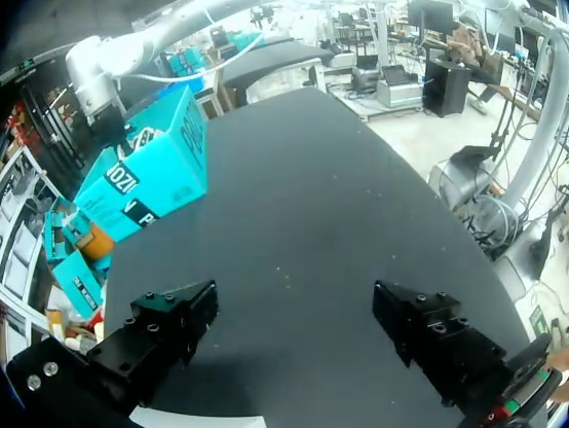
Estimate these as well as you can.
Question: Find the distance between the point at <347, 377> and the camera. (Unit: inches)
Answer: Maybe 7.3 in.

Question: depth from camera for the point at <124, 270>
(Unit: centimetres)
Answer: The camera is 35.7 cm from the point at <124, 270>.

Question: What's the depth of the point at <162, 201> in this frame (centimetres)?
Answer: The depth is 39.1 cm.

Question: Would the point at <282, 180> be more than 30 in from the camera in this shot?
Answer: No.

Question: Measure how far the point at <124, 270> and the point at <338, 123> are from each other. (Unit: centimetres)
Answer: My estimate is 58.6 cm.

